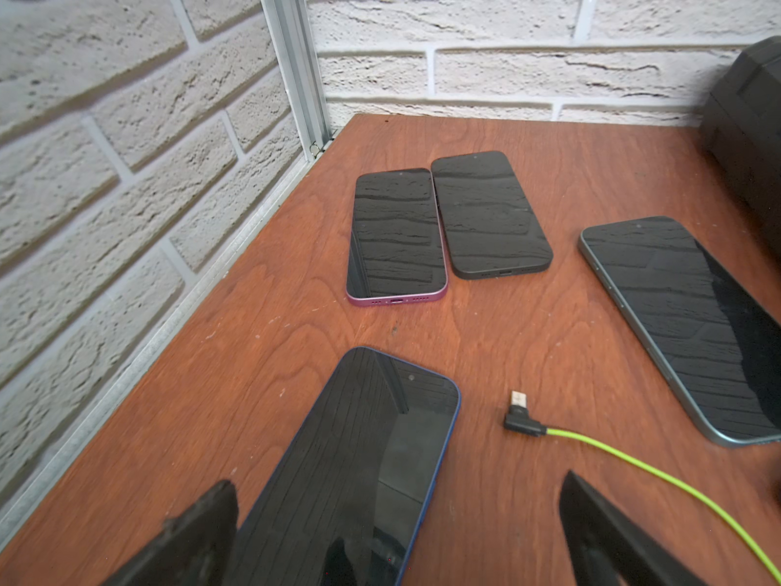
How far do I shift left or right to line up with the dark angled plug? A rough figure will do. Tell me briefly.
About 6 cm right.
Please say if the blue-edged phone is on the left or right of the tool. Tell me briefly.
Going by the photo, left.
